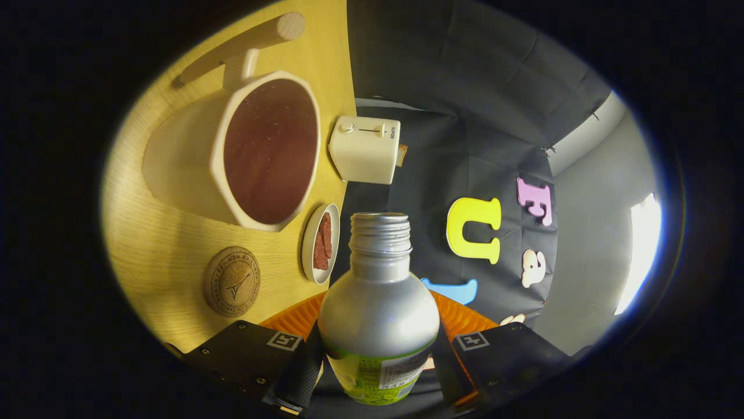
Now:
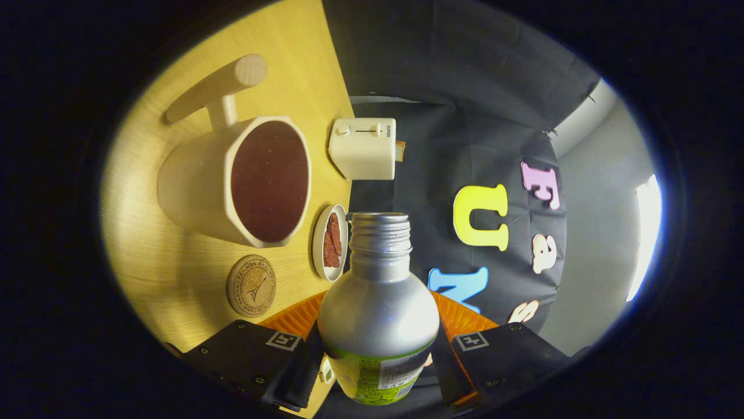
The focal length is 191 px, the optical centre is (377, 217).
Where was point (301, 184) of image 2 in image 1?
[306, 160]
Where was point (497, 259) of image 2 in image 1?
[487, 272]
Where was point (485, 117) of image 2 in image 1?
[486, 130]
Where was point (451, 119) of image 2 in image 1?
[452, 129]
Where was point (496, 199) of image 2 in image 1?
[489, 212]
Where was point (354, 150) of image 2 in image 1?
[355, 149]
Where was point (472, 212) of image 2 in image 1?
[465, 224]
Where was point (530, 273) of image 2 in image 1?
[518, 287]
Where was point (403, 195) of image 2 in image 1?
[396, 203]
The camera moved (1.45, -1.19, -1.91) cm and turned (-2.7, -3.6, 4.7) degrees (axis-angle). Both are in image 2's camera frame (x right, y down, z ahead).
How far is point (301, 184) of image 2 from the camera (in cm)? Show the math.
In image 1: (306, 160)
Lens distortion: too large to triangulate
Depth: about 12.7 cm
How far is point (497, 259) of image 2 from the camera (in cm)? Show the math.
In image 1: (487, 272)
Lens distortion: too large to triangulate
Depth: about 70.6 cm
